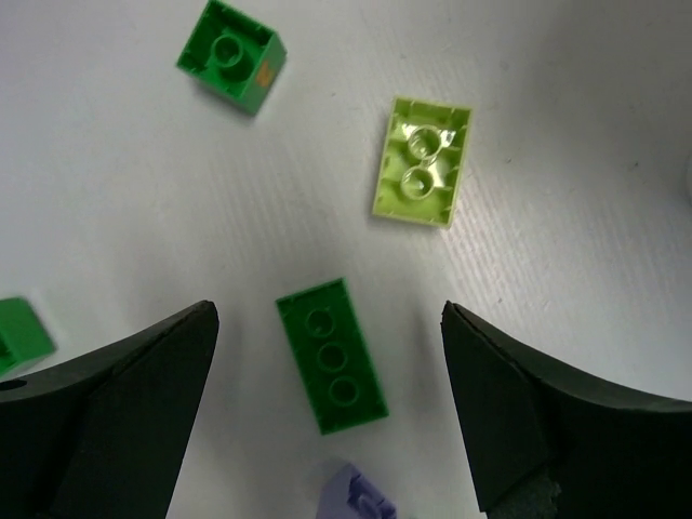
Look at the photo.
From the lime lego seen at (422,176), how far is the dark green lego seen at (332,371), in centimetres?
9.1 cm or so.
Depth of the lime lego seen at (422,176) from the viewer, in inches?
It's about 6.7 in away.
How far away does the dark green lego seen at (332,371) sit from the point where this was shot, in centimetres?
The camera is 18.5 cm from the dark green lego seen at (332,371).
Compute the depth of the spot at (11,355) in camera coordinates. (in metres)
0.186 m from the camera.
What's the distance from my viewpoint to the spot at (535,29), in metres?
Maybe 0.179 m.
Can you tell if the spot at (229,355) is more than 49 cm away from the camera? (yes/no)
No.
